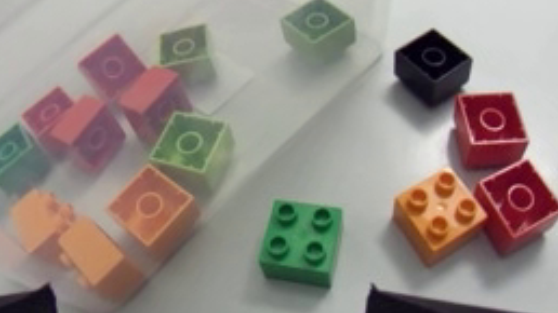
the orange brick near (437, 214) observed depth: 192 mm.
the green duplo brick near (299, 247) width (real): 32 mm.
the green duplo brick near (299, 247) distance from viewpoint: 205 mm.
